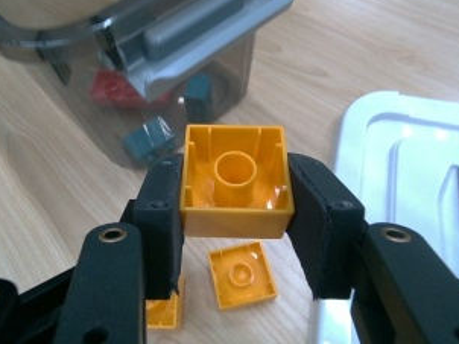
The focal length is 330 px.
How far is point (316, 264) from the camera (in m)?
0.077
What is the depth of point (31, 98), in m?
0.291
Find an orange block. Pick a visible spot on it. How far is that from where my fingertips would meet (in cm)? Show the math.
Where the fingertips would meet: at (233, 180), depth ≈ 11.2 cm
Orange block: at (240, 270), depth ≈ 18.5 cm
Ahead = object depth - fingertip depth = 18.5 - 11.2 = 7.3 cm
Right of the fingertips ≈ 1.0 cm
Down from the fingertips ≈ 5.4 cm
Straight-line distance = sqrt(ahead^2 + right^2 + down^2) = sqrt(7.3^2 + 1.0^2 + 5.4^2) = 9.1 cm
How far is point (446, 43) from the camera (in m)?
0.281
